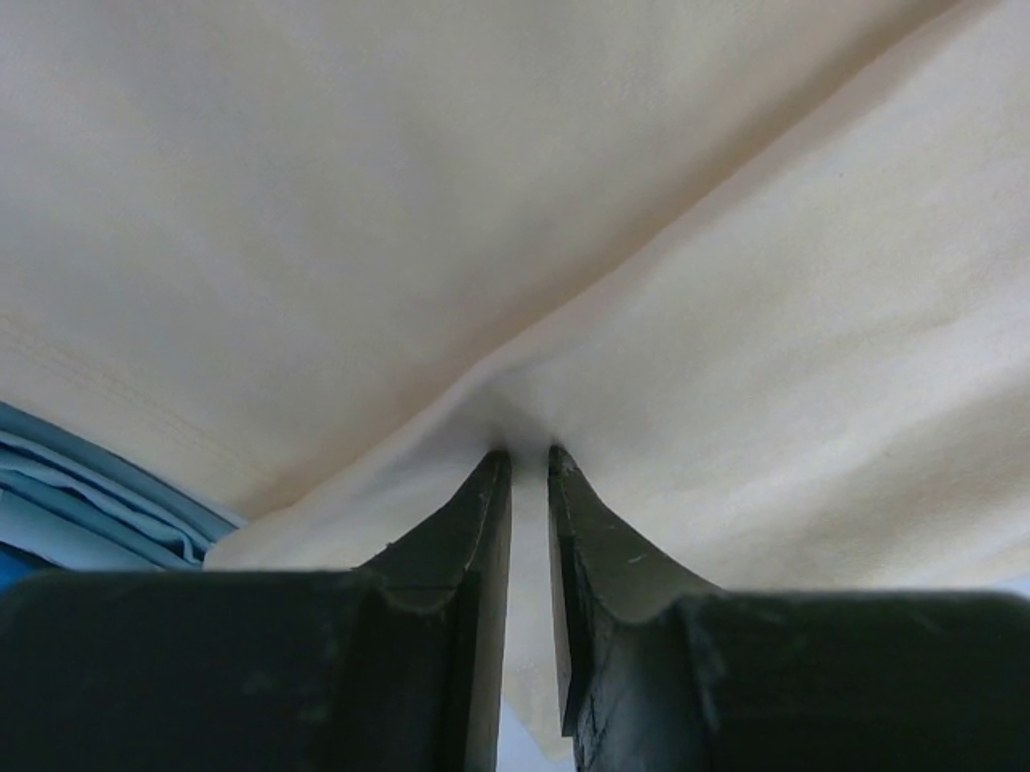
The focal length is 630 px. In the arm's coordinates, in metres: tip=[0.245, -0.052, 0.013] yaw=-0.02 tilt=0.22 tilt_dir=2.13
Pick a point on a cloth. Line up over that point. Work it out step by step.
Cloth: at (330, 248)
Going straight down, the gripper lands at: (527, 464)
Error right in the picture: about -0.036 m
Error up in the picture: about 0.055 m
Picture right, in the arm's axes = (cos(yaw), sin(yaw)) = (cos(-0.02), sin(-0.02)) = (1.000, -0.020)
Picture up, in the arm's axes = (-sin(yaw), cos(yaw)) = (0.020, 1.000)
Move = error right * picture right + error up * picture up = -0.036 * (1.000, -0.020) + 0.055 * (0.020, 1.000) = (-0.035, 0.056) m
Goal = tip + move = (0.245, -0.052) + (-0.035, 0.056) = (0.210, 0.004) m
Length of the move = sqrt((-0.035)^2 + 0.056^2) = 0.066 m
Lined up before moving (within 0.02 m)? 0.066 >= 0.02, so no
